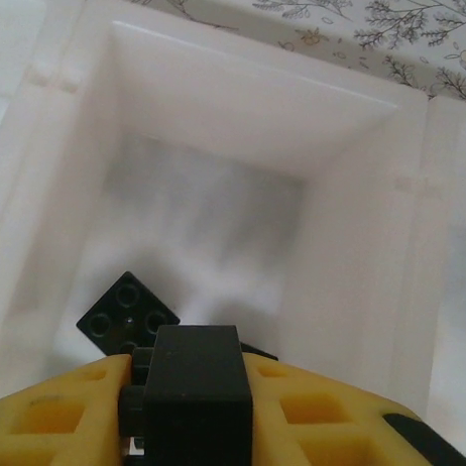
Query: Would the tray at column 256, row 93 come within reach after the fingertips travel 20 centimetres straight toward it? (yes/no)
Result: Yes
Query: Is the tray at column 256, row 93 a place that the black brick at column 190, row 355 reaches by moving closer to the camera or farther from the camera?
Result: farther
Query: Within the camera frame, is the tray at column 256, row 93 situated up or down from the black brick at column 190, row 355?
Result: up
